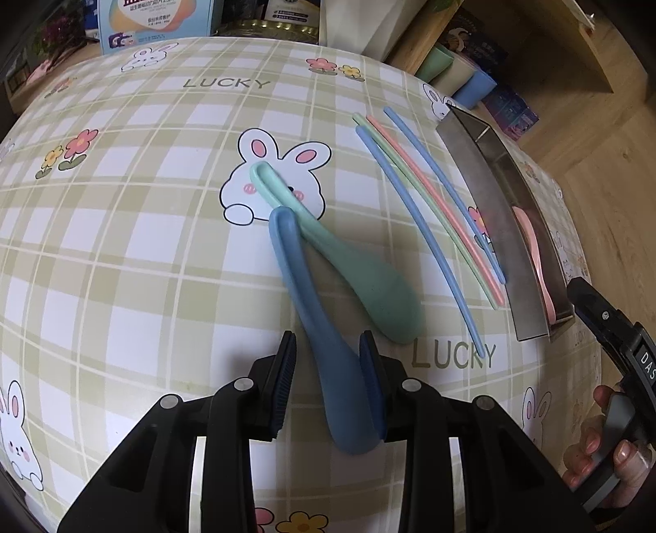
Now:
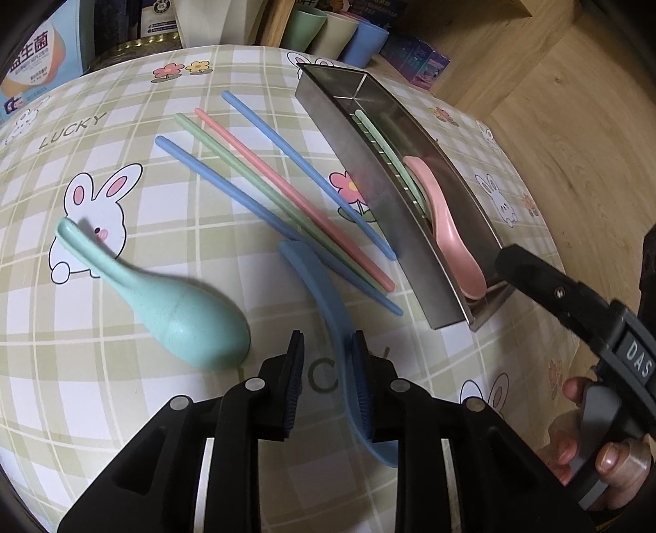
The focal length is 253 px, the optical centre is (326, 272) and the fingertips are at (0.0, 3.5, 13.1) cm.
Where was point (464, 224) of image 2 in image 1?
[545, 268]
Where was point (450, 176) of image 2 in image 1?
[540, 229]
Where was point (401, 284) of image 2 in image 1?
[505, 303]
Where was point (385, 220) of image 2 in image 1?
[501, 253]
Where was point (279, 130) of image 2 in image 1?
[433, 158]
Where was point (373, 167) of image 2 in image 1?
[504, 213]
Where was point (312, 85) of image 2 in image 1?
[460, 129]
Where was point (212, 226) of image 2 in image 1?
[400, 222]
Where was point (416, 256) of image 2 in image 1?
[520, 284]
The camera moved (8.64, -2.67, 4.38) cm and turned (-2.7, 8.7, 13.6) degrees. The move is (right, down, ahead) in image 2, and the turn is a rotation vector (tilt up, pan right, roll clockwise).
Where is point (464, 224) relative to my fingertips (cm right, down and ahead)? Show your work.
Match in image 1: (545, 268)
Lens distortion: too large to triangulate
Estimated depth ≈ 20.3 cm
Right of the camera ≈ 12.6 cm
Down from the camera ≈ -4.4 cm
Offset = (right, down, depth) − fingertips = (12.6, -4.4, 20.3) − (0.0, 3.5, 13.1) = (12.6, -7.9, 7.2) cm
Between the fingers? no
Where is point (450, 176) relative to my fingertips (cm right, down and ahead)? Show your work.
Match in image 1: (540, 229)
Lens distortion: too large to triangulate
Estimated depth ≈ 19.8 cm
Right of the camera ≈ 11.3 cm
Down from the camera ≈ -8.7 cm
Offset = (right, down, depth) − fingertips = (11.3, -8.7, 19.8) − (0.0, 3.5, 13.1) = (11.3, -12.2, 6.7) cm
Between the fingers? no
